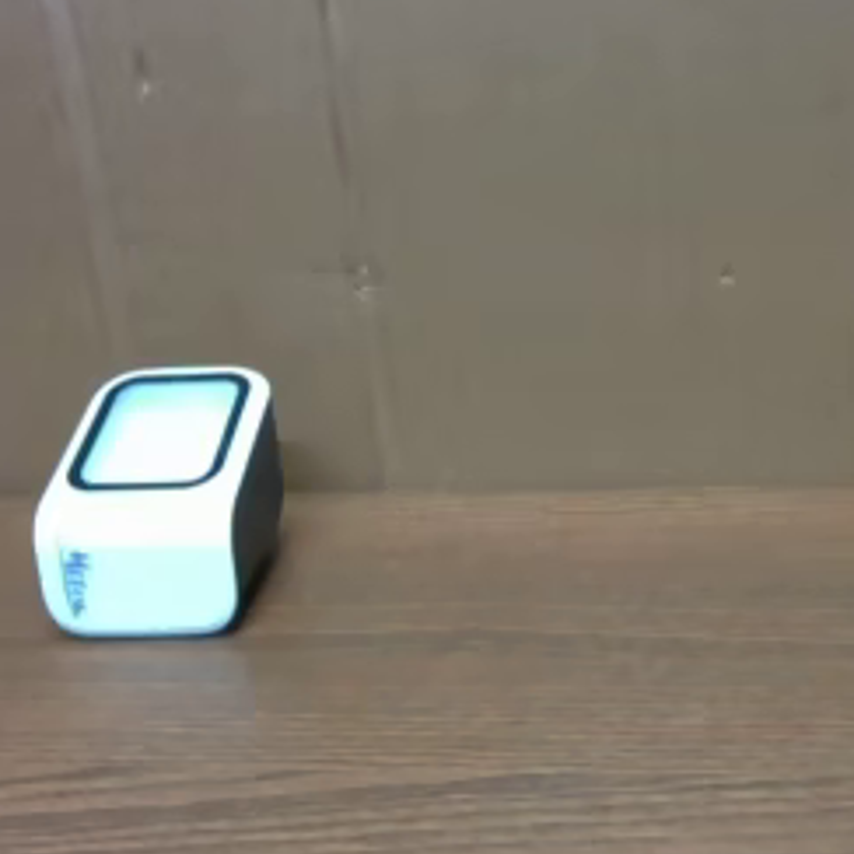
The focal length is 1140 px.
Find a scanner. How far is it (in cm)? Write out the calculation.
Pixel: (162, 509)
Opposite edges: (40, 502), (281, 502)
Span in the image = 281 - 40 = 241 px
Physical span ≈ 10.9 cm
Distance from the camera = focal length * physical span / span in the image = 1140 * 10.9 / 241 = 51.6 cm
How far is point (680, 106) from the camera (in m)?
0.565
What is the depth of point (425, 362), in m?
0.631
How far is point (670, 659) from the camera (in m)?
0.483
